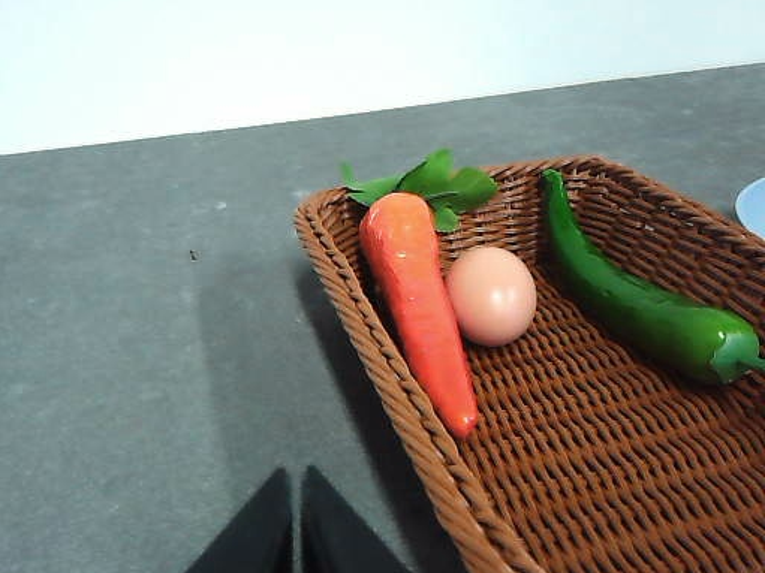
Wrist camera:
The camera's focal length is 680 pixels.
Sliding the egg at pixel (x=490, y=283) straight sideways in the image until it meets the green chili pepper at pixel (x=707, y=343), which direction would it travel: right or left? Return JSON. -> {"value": "right"}
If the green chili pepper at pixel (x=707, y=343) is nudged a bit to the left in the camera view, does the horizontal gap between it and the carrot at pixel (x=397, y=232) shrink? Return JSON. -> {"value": "yes"}
